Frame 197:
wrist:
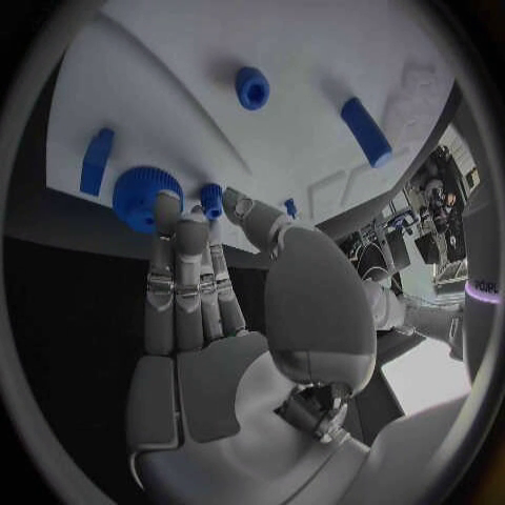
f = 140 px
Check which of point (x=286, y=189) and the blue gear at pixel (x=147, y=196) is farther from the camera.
point (x=286, y=189)
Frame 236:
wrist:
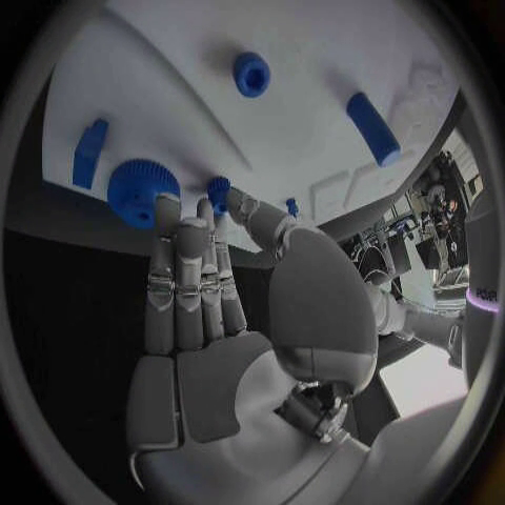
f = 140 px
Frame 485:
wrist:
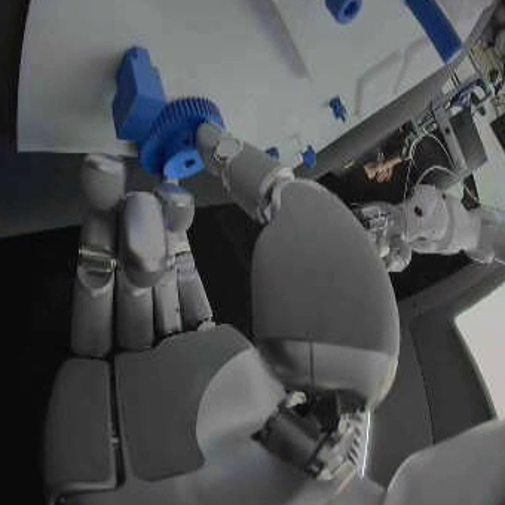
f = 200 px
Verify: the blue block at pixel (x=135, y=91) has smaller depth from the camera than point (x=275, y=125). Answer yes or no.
yes
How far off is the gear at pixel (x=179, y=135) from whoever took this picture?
about 96mm
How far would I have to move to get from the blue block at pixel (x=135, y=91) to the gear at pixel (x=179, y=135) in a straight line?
about 50mm
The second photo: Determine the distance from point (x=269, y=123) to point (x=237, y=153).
about 34mm
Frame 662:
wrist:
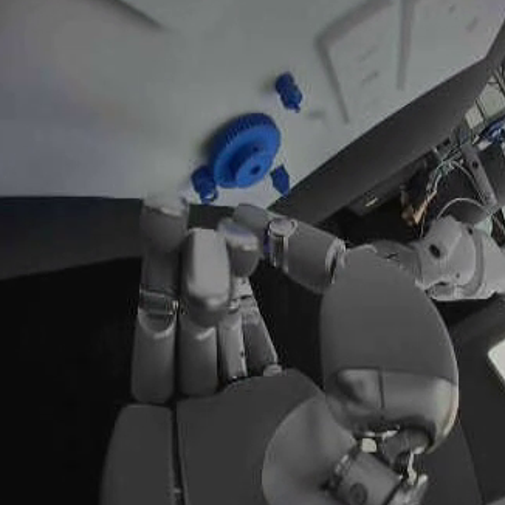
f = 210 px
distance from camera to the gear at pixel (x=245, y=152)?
about 143mm
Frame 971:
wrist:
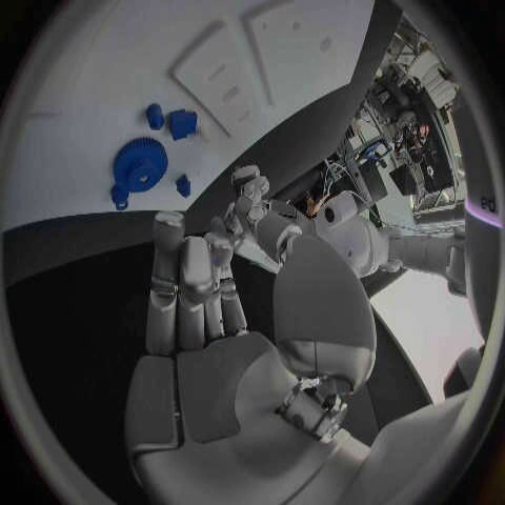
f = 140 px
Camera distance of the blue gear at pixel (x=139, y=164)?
about 102mm
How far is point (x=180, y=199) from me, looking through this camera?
about 233mm
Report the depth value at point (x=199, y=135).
about 141mm
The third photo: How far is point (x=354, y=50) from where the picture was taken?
about 101mm
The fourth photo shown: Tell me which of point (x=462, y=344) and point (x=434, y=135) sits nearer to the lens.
point (x=434, y=135)
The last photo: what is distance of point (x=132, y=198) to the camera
about 150mm
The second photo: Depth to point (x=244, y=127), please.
about 69mm
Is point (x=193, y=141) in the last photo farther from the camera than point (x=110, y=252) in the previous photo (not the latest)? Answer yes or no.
no
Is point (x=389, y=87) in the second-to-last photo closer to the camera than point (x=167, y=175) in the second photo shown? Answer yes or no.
no
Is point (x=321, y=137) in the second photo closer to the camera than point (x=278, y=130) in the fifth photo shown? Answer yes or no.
yes
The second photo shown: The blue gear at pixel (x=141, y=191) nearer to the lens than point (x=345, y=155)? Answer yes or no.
yes
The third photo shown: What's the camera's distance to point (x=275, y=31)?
about 76mm
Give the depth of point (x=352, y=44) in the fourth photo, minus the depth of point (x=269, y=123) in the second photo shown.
25mm
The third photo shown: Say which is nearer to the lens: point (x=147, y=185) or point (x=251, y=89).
point (x=251, y=89)
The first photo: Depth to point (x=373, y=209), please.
about 342mm
